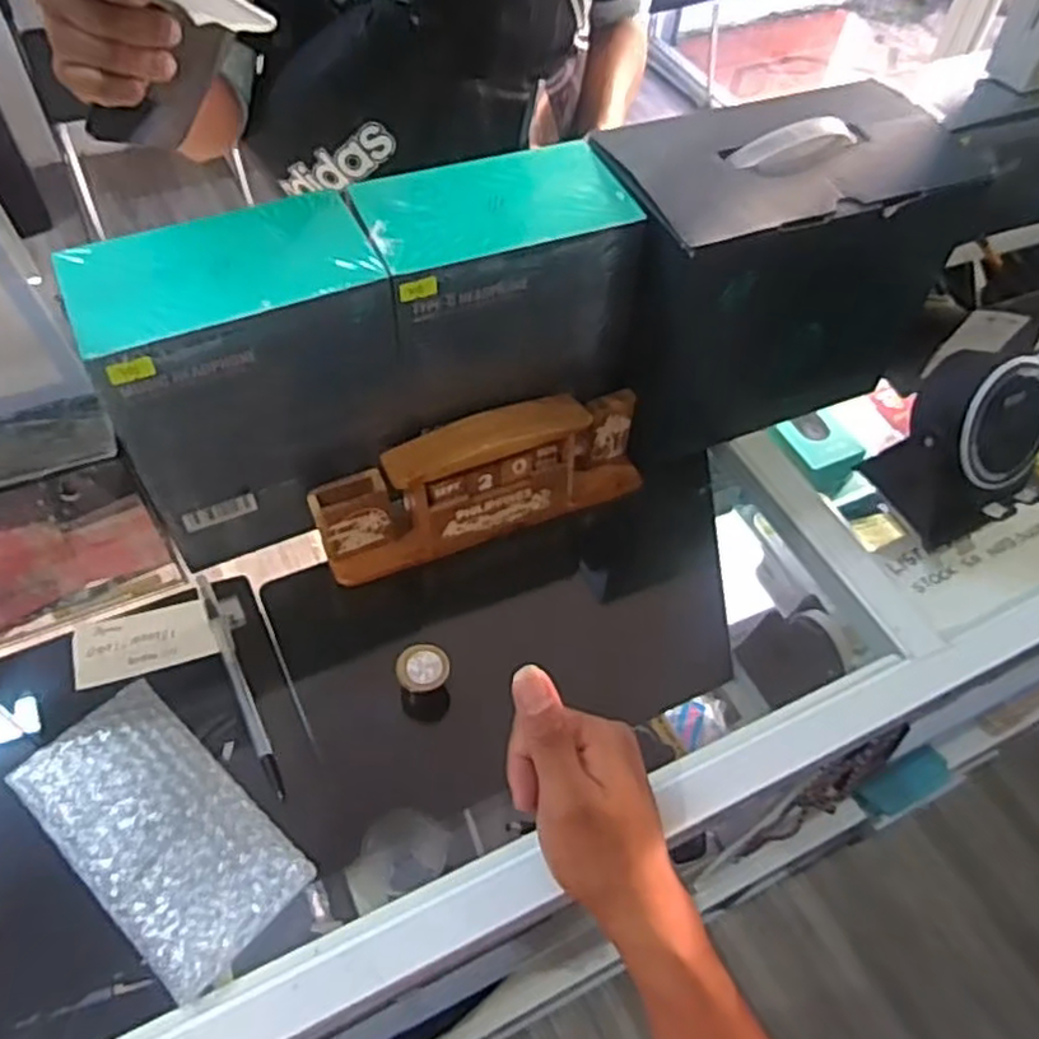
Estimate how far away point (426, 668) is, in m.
0.503
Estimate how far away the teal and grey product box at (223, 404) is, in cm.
51.6
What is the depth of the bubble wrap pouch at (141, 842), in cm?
45.9
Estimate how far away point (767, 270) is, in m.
0.549
